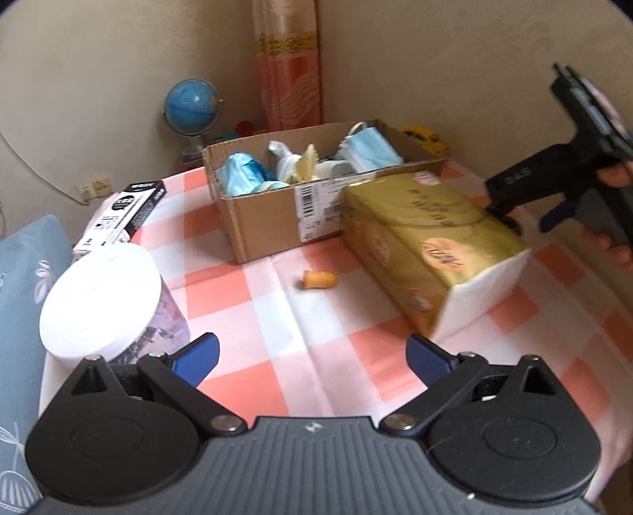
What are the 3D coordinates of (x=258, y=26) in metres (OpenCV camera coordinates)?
(-0.171, -0.733, 0.674)

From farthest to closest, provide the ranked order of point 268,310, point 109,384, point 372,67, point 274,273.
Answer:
point 372,67 > point 274,273 > point 268,310 > point 109,384

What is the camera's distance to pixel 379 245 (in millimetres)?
214

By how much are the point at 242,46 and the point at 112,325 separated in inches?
47.44

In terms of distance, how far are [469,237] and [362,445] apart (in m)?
0.173

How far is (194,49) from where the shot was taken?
843 millimetres

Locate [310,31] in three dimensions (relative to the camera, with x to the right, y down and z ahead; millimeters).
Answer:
(-11, -673, 650)

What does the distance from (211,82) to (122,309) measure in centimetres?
115.8

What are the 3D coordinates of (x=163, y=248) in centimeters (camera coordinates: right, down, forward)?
(-16.3, -1.9, 29.0)

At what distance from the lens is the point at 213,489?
3.9 cm

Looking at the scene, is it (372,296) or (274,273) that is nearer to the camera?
(372,296)

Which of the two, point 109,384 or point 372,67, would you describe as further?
point 372,67

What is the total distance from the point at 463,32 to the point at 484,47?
0.047 metres

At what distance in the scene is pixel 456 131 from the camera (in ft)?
1.322

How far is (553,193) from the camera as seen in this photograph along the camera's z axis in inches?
6.91

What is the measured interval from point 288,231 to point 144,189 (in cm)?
24.8

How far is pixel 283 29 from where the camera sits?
60.7 centimetres

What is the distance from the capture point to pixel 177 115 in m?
0.841

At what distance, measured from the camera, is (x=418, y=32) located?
37.3 cm

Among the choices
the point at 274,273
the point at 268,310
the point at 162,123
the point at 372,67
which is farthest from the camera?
the point at 162,123

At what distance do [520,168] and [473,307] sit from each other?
11.3cm

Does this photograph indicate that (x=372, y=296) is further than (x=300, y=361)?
Yes

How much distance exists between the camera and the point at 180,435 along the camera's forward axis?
5.2 cm
